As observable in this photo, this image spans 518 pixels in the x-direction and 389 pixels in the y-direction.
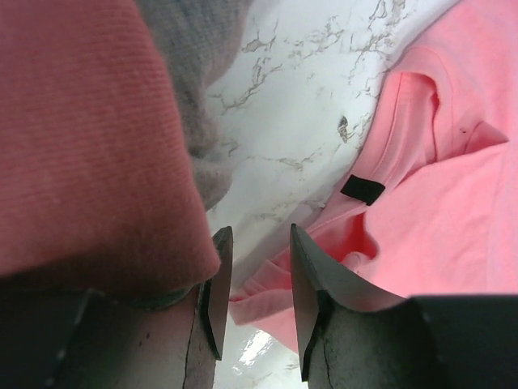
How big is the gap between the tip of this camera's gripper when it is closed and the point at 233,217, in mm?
35

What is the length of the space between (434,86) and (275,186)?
11.7cm

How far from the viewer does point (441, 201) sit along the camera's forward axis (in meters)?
0.213

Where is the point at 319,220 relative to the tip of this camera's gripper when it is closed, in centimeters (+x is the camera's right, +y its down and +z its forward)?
(3.6, -0.4, 4.5)

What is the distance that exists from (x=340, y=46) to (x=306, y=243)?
124mm

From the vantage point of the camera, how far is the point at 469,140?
0.214m

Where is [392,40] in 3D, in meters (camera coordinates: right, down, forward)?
(0.077, -0.093, 0.190)

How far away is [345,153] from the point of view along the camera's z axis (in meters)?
0.195

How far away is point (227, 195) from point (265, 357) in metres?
0.112

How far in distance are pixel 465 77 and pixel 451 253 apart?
12.0 centimetres

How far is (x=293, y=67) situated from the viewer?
17.3 centimetres

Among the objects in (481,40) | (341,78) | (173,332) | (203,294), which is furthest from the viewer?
(481,40)

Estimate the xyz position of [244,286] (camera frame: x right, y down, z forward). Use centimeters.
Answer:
(-1.1, 5.5, 18.9)

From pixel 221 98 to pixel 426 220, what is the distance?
15.5 cm

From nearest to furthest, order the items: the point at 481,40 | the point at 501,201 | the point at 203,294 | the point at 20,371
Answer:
the point at 20,371 → the point at 203,294 → the point at 481,40 → the point at 501,201

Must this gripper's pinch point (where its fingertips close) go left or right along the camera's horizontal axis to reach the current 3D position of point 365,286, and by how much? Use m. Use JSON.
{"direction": "right", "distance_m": 0.027}

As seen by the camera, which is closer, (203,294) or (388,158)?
(203,294)

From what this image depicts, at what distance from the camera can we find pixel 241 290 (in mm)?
190

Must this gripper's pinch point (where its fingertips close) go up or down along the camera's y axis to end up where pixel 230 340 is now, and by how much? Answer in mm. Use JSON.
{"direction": "down", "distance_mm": 71}

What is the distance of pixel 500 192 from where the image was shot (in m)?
0.235

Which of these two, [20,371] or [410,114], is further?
[410,114]

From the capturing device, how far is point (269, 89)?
171mm

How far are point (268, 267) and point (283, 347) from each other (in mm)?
63

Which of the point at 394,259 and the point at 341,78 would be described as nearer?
the point at 341,78

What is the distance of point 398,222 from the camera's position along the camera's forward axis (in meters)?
0.207

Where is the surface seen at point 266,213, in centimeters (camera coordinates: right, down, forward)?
(0.2, 1.0, 18.6)

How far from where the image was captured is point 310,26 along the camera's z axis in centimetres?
17.1
